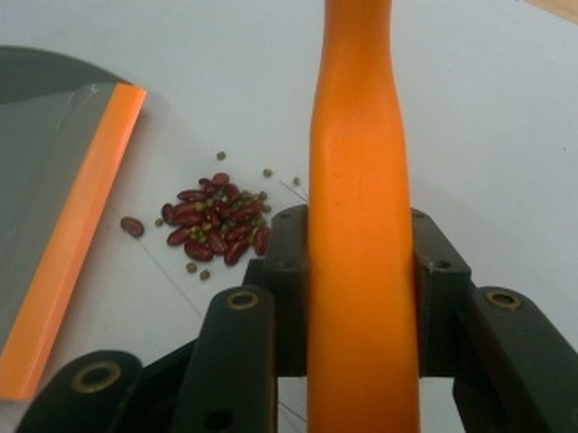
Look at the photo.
1. In this picture, how far from the camera is the spot at column 109, row 233?
[a] 46.3 cm
[b] 99.4 cm
[c] 21.6 cm
[d] 213.4 cm
c
2. Say how far the spot at column 219, row 383 is from the spot at column 253, row 130.
[a] 9.7 cm
[b] 19.9 cm
b
3. Tell which is farther away: the spot at column 55, row 314 or the spot at column 253, row 130.
[a] the spot at column 55, row 314
[b] the spot at column 253, row 130
b
4. Identify the one closer to the camera: the spot at column 219, row 383 or the spot at column 53, row 221.
[a] the spot at column 53, row 221
[b] the spot at column 219, row 383
b
5. What's the range from the camera to the spot at column 298, row 157?
[a] 10.9 cm
[b] 22.5 cm
b
6. What is the depth value of the spot at column 468, row 159?
[a] 12.5 cm
[b] 60.3 cm
[c] 35.7 cm
[d] 21.1 cm
d
